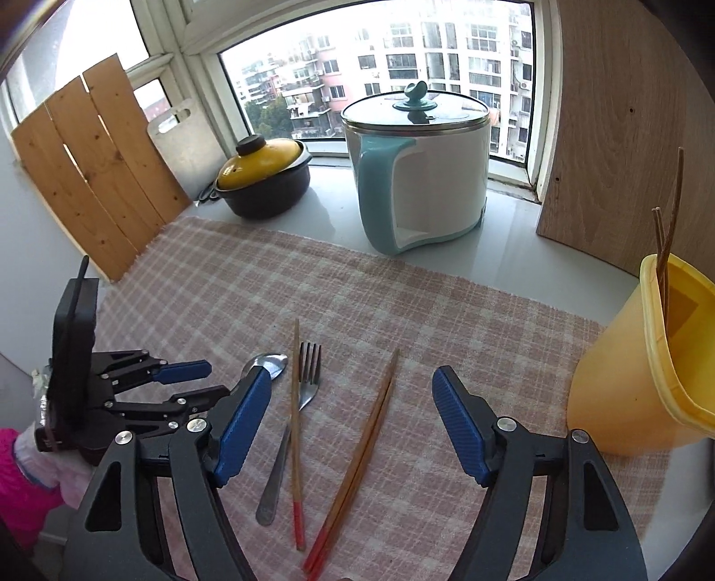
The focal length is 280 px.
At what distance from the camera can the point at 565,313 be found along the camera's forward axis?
8.90 inches

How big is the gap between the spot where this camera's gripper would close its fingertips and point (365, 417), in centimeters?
10.9

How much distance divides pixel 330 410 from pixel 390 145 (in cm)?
23.4

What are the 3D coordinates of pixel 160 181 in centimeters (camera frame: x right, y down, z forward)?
(-42.1, -25.4, 45.4)

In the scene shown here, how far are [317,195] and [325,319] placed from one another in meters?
0.25

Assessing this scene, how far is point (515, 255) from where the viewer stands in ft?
0.94

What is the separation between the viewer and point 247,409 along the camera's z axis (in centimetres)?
8.5

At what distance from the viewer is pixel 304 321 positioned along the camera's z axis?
28.6 centimetres

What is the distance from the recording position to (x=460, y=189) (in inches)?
9.99

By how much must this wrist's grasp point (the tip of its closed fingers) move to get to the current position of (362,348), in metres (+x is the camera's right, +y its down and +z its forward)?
(0.008, 0.011, 0.126)

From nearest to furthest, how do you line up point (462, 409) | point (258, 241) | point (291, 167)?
point (462, 409) → point (291, 167) → point (258, 241)

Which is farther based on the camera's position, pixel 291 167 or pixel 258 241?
pixel 258 241

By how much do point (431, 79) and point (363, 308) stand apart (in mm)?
379

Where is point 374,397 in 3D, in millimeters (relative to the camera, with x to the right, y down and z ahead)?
(19, 87, 225)

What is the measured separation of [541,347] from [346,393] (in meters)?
0.19

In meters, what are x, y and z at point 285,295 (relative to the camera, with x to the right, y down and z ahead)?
(-0.078, -0.002, 0.312)

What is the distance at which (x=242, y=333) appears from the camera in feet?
0.96

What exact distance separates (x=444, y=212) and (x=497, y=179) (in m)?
0.19

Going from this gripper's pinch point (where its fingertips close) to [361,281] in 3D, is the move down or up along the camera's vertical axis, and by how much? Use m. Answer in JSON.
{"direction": "up", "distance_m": 0.053}

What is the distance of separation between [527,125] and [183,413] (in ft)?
1.80

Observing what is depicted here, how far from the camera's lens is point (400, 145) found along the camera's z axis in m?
0.20

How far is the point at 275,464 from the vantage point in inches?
7.90

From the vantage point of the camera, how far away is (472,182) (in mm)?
253

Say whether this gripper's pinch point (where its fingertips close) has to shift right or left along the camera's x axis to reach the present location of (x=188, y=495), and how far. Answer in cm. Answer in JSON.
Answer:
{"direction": "left", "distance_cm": 4.0}

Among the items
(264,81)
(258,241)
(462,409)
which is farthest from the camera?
(264,81)

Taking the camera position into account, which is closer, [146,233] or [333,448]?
[333,448]

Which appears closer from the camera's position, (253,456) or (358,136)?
(253,456)
